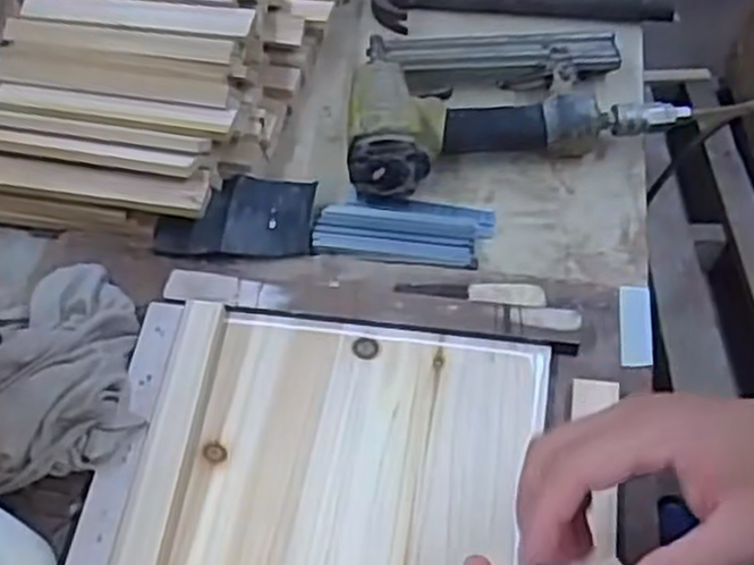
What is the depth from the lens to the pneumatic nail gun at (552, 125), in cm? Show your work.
Edge pixels: (361, 66), (696, 117)
Actual size parallel to the image plane ≈ 27.2 cm
Size in pixels = √((696 - 361)² + (117 - 66)²) = 339 px
Focal length ≈ 820 px
Depth = focal length · actual size / size in pixels = 820 · 27.2 / 339 = 65.8 cm
